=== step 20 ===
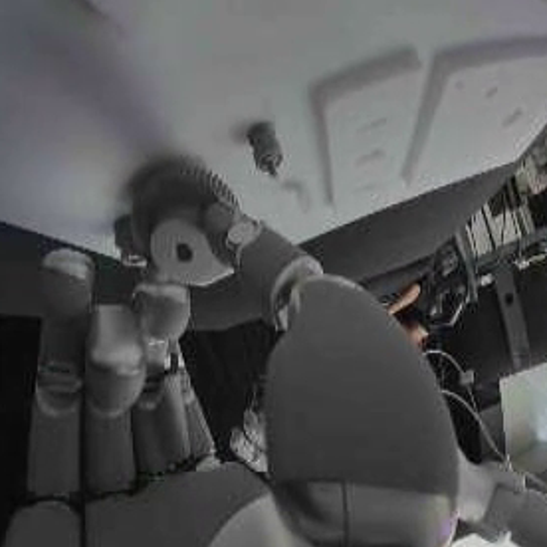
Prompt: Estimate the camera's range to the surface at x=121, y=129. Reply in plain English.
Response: It's 92 mm away.

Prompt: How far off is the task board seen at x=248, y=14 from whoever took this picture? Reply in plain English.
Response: I'd say 73 mm.

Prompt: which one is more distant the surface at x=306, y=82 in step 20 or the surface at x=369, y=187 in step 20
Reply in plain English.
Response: Looks like the surface at x=369, y=187 in step 20.

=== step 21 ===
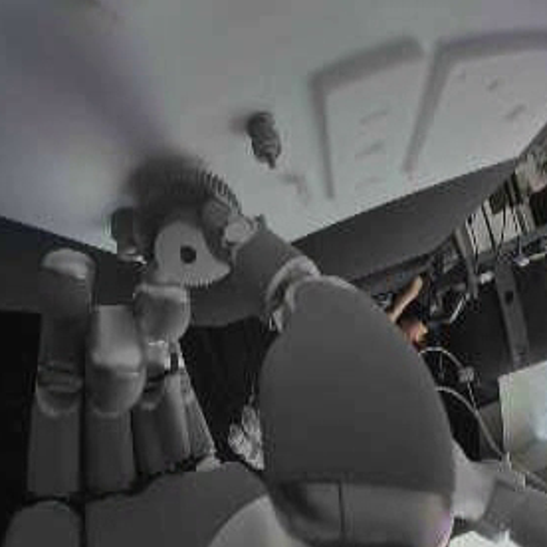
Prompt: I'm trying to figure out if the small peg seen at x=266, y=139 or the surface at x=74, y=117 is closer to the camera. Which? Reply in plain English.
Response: The surface at x=74, y=117, I think.

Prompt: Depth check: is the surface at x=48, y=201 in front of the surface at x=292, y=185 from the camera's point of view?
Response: Yes

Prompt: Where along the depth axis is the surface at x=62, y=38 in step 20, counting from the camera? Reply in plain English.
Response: Its depth is about 52 mm.

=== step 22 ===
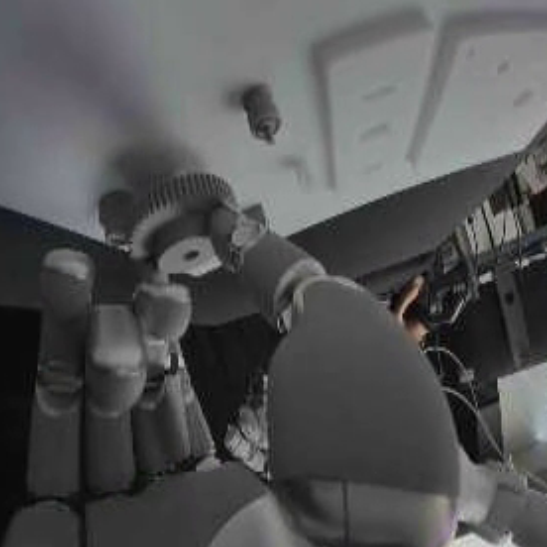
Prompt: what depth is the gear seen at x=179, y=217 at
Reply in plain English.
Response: Approximately 124 mm.

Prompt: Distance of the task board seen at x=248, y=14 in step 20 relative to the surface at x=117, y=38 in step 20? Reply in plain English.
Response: 41 mm or so.

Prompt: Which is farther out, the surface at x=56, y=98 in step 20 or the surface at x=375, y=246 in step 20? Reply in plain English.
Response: The surface at x=375, y=246 in step 20 sits farther back.

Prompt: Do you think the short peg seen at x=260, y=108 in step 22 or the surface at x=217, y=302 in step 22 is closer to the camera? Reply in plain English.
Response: The closer one is the short peg seen at x=260, y=108 in step 22.

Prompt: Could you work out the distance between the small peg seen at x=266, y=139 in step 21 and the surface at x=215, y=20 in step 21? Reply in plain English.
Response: 48 mm

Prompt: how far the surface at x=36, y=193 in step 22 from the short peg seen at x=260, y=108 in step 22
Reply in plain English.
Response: Roughly 115 mm.

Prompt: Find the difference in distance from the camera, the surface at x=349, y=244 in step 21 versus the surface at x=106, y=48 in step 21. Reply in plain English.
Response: 310 mm more distance.

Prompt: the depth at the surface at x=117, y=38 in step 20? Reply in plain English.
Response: The depth is 62 mm.

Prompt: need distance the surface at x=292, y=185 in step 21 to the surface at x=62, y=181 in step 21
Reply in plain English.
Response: Straight line: 141 mm.

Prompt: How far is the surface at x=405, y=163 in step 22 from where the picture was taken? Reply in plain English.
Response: That's 196 mm.

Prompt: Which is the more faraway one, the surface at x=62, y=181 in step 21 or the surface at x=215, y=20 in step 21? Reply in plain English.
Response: The surface at x=62, y=181 in step 21 is more distant.

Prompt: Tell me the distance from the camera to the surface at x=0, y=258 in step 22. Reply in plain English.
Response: Roughly 125 mm from the viewpoint.

